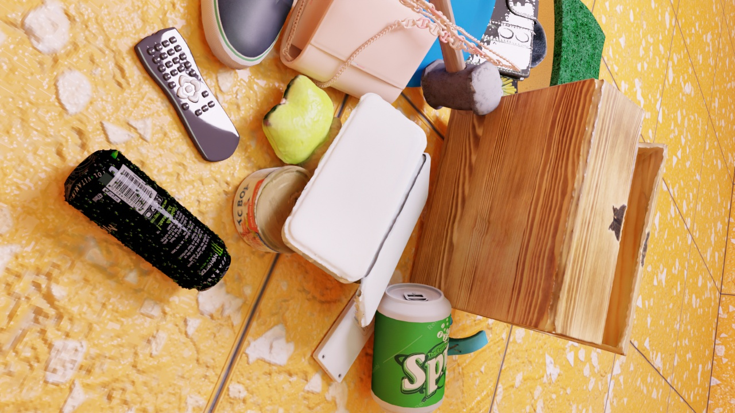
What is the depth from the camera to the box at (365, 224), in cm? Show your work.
Edge pixels: (375, 94), (361, 325)
Actual span across the view ≈ 24.6 cm
Apparent span = √((375 − 361)² + (325 − 94)²) = 231 px
Focal length ≈ 530 px
Distance = focal length × actual span / apparent span = 530 × 24.6 / 231 = 56.4 cm
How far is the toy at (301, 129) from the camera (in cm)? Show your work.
Edge pixels: (326, 92), (278, 158)
Actual span across the view ≈ 8.5 cm
Apparent span = √((326 − 278)² + (158 − 92)²) = 82 px
Distance = focal length × actual span / apparent span = 530 × 8.5 / 82 = 54.9 cm
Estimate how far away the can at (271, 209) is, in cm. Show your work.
Edge pixels: (270, 167), (270, 252)
Actual span across the view ≈ 8.4 cm
Apparent span = 252 − 167 = 85 px
Distance = focal length × actual span / apparent span = 530 × 8.4 / 85 = 52.4 cm
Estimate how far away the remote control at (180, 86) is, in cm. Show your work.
Edge pixels: (151, 34), (230, 156)
Actual span across the view ≈ 13.0 cm
Apparent span = √((230 − 151)² + (156 − 34)²) = 145 px
Distance = focal length × actual span / apparent span = 530 × 13.0 / 145 = 47.5 cm
